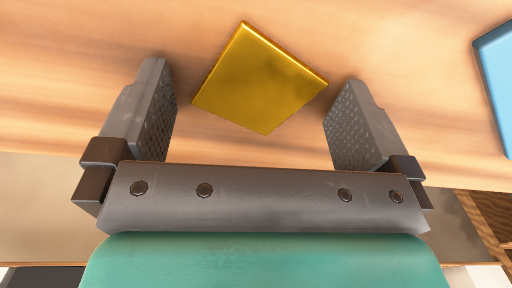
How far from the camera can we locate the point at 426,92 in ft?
0.442

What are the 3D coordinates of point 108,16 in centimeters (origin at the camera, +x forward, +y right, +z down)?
(9.4, -6.4, -5.5)

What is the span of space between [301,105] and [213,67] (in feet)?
0.188

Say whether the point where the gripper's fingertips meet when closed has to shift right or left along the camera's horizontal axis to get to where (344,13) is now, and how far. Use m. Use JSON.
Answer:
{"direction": "right", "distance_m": 0.038}

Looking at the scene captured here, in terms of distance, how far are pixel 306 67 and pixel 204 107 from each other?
0.064 metres

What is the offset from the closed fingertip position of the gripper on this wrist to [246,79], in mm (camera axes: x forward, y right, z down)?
(-10, -6, -7)

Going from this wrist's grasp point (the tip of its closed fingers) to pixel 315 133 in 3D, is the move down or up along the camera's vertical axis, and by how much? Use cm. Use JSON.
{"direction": "down", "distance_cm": 2.0}

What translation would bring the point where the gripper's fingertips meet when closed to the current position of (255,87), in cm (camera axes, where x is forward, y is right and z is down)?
(-0.5, -0.1, -0.4)

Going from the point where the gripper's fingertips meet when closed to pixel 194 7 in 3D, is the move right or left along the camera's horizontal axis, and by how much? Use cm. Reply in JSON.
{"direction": "left", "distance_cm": 2.7}

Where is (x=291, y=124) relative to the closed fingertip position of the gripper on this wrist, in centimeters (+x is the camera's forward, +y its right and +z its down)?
(2.8, 2.5, 1.4)

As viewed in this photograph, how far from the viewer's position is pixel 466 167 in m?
0.218

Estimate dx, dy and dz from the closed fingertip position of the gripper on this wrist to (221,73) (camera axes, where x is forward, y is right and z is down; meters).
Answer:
(-0.014, -0.019, -0.009)

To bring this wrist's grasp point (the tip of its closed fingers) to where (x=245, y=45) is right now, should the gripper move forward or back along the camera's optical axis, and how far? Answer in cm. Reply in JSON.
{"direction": "back", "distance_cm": 2.6}

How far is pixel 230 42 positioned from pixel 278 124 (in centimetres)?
6.5

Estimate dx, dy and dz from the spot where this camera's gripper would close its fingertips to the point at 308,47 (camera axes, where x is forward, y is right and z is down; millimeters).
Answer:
(-20, 25, -20)

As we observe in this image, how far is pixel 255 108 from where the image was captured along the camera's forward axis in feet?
0.448

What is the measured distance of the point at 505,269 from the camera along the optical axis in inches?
42.14

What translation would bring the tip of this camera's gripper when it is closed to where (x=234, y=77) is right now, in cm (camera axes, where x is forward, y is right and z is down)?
(-1.1, -1.2, -0.7)

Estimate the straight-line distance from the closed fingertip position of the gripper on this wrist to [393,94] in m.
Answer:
0.085

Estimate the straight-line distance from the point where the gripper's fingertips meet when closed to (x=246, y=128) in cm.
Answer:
3.6
